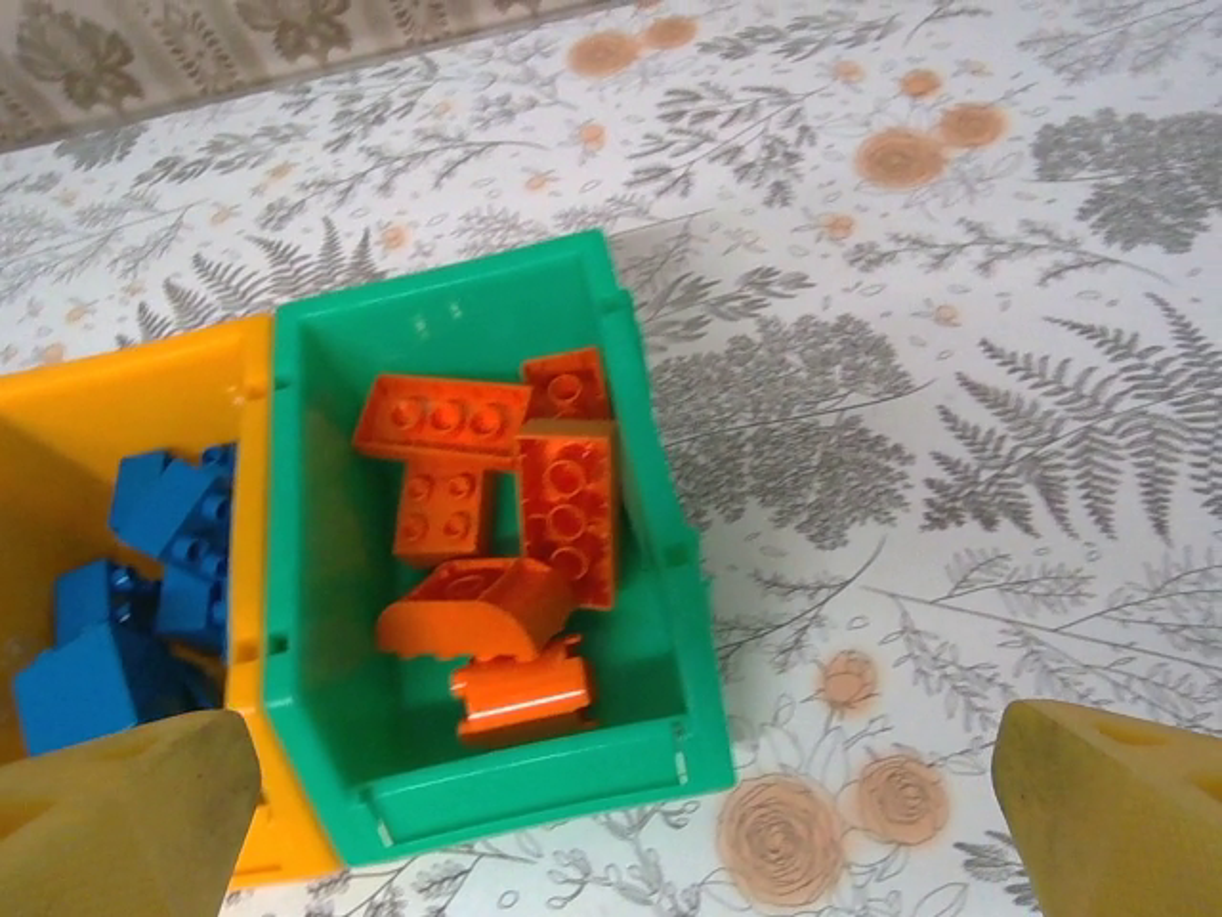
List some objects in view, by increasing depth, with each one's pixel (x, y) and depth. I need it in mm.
blue toy brick: [113, 677], 226 mm
orange toy brick: [510, 608], 232 mm
green plastic bin: [369, 736], 233 mm
orange toy brick: [506, 702], 235 mm
orange toy brick: [566, 469], 248 mm
blue toy brick: [191, 610], 259 mm
blue toy brick: [184, 514], 263 mm
blue toy brick: [98, 591], 269 mm
orange toy brick: [445, 505], 281 mm
yellow plastic bin: [65, 430], 281 mm
orange toy brick: [403, 417], 284 mm
blue toy brick: [138, 472], 285 mm
orange toy brick: [571, 386], 294 mm
blue toy brick: [224, 455], 303 mm

